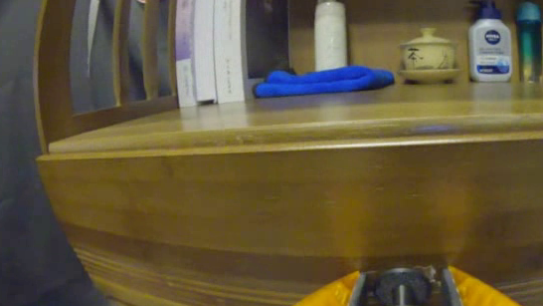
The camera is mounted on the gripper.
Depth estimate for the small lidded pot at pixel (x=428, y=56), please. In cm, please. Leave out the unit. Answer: 34
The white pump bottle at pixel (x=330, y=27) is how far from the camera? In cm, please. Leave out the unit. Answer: 40
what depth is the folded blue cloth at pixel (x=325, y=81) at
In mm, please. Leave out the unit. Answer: 336
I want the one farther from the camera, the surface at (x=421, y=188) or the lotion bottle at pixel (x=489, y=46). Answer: lotion bottle at pixel (x=489, y=46)
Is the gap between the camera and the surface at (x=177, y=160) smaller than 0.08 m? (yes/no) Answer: No
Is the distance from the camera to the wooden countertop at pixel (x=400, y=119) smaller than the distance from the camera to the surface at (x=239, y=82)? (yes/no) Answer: Yes
